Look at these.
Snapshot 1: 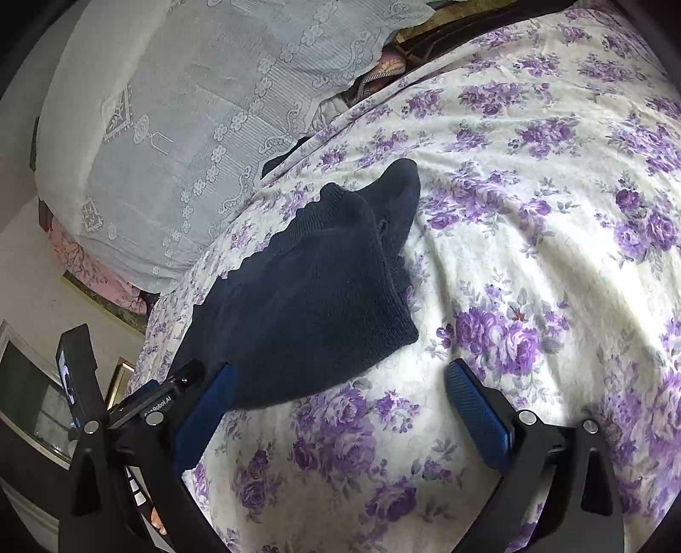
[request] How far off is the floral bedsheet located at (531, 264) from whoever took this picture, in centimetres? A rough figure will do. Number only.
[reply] 9
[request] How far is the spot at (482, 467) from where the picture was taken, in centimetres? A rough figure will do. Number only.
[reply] 7
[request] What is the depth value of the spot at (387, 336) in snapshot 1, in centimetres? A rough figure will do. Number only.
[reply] 12
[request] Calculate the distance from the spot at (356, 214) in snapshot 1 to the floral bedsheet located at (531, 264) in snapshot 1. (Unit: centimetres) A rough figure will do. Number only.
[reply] 14
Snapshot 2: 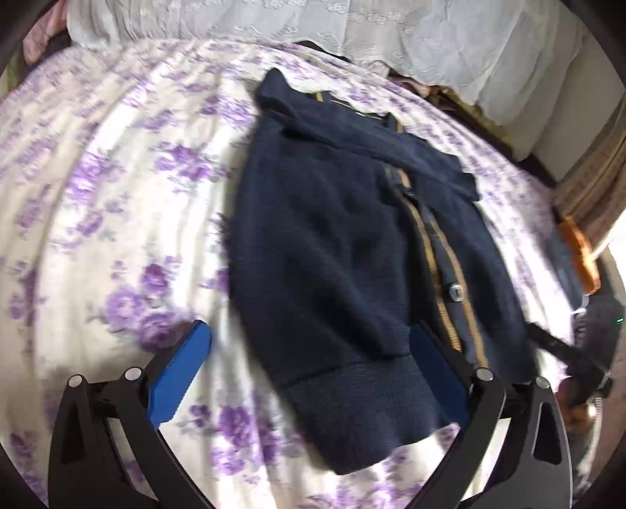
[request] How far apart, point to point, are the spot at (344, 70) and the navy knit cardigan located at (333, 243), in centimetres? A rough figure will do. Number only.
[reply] 50
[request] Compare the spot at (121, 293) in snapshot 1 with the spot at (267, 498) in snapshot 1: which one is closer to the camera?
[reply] spot at (267, 498) in snapshot 1
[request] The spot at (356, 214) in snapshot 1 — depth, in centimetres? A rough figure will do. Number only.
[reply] 20
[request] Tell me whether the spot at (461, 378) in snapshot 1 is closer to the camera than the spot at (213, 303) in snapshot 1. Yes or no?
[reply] Yes.
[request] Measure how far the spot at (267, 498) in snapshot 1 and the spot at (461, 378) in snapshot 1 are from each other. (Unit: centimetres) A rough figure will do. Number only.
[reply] 12
